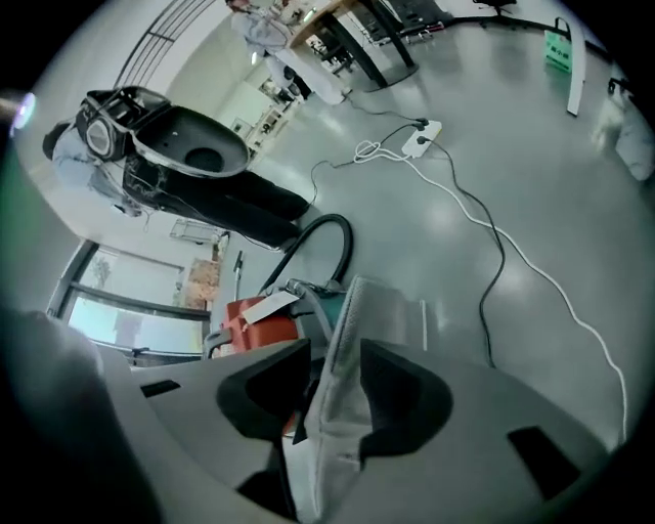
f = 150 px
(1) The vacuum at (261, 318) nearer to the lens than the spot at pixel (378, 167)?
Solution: yes
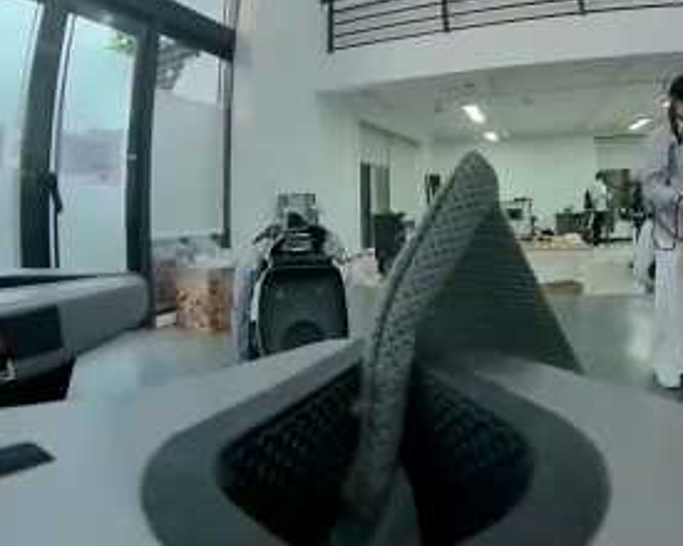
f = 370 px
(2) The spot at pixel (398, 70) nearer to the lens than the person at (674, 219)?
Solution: no
